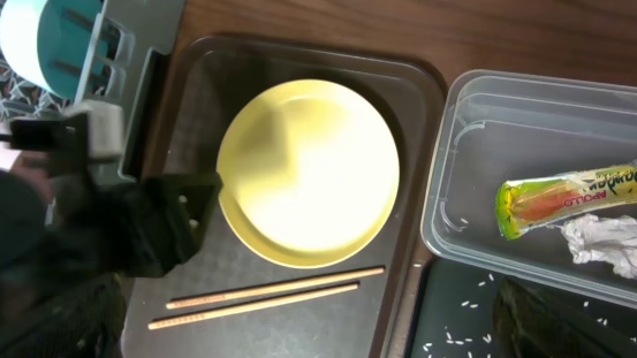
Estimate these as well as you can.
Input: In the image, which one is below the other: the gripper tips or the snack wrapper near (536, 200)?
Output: In the image, the gripper tips are below the snack wrapper near (536, 200).
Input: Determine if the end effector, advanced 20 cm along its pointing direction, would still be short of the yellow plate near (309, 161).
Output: Yes.
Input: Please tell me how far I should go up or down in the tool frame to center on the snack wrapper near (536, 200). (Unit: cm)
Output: You'd move 7.9 cm down.
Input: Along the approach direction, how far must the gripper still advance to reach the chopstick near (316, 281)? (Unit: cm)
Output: 22.4 cm forward.
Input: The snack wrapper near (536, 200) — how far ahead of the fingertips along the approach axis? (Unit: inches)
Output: The snack wrapper near (536, 200): 7.8 in.
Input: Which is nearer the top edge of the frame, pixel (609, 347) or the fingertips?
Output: The fingertips are nearer the top of the frame than pixel (609, 347).
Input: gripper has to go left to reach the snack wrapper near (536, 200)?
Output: No.
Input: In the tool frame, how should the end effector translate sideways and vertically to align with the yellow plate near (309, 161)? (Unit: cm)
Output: Shift 0.3 cm right and 8.2 cm down.
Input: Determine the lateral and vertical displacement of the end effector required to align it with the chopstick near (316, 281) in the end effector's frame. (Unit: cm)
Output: Move 1.1 cm right and 18.7 cm down.
